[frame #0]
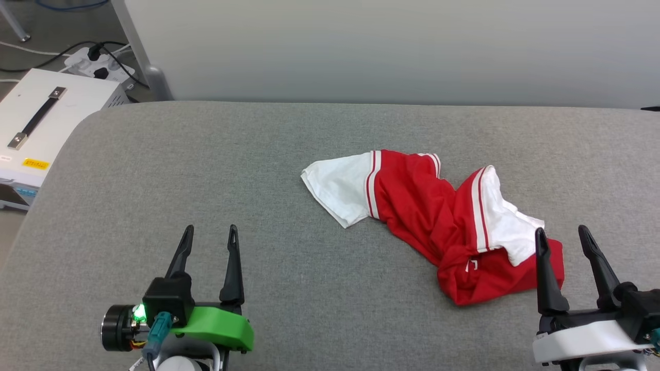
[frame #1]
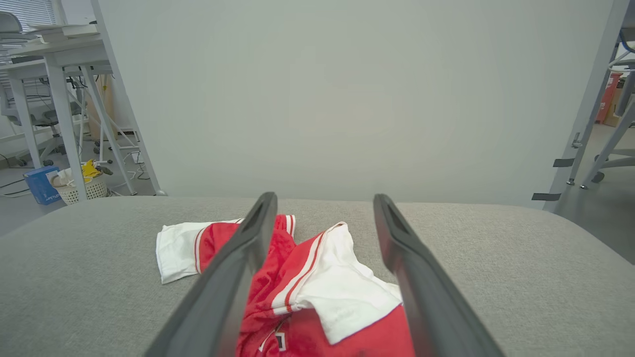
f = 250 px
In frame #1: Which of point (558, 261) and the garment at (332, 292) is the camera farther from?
point (558, 261)
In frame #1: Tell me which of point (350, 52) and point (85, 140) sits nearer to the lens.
point (350, 52)
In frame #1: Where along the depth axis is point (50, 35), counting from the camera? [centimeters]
74.1
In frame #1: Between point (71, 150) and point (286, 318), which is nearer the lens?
point (286, 318)
